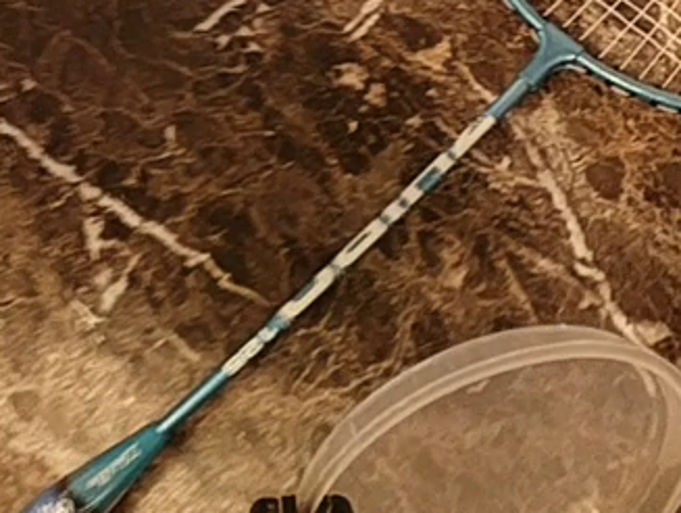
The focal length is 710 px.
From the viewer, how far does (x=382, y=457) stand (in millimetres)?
112

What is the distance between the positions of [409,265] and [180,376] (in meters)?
0.100

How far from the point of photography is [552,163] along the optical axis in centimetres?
26.0

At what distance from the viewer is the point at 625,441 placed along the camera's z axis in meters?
0.109

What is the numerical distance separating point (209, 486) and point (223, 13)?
0.674 ft

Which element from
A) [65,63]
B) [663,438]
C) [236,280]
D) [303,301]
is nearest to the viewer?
[663,438]

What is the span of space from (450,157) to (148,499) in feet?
0.581

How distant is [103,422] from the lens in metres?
0.281

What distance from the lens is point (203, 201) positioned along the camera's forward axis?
11.47 inches

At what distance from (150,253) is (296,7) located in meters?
0.125

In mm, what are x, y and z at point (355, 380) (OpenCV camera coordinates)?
(6, 46, 261)

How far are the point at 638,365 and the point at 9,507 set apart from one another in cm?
27.6

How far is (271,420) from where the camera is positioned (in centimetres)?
26.5

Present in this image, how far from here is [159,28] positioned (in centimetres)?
31.7

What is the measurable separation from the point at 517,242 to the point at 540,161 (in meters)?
0.032

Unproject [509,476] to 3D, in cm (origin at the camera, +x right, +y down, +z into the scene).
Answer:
(2.7, 3.6, 11.0)

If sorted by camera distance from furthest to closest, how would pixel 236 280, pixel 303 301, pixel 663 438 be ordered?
1. pixel 236 280
2. pixel 303 301
3. pixel 663 438

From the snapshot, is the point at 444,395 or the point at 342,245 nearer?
the point at 444,395

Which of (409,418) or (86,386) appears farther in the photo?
(86,386)

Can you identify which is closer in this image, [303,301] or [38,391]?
[303,301]

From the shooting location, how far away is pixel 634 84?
0.804 feet

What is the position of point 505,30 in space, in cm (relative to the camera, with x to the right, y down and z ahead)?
(6.8, -9.0, 27.5)

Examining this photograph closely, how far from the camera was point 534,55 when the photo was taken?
0.270m
